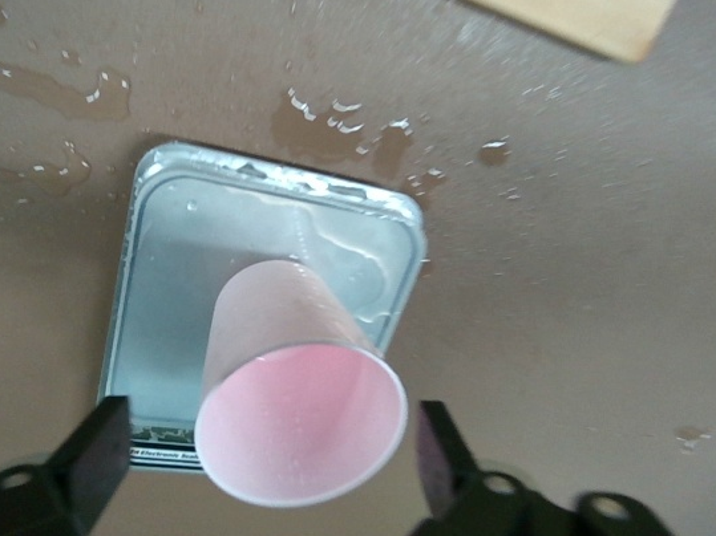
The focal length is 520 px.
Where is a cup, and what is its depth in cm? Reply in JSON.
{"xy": [300, 417], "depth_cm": 21.9}
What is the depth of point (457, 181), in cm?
29.1
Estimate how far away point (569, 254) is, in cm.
32.7
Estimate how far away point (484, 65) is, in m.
0.265
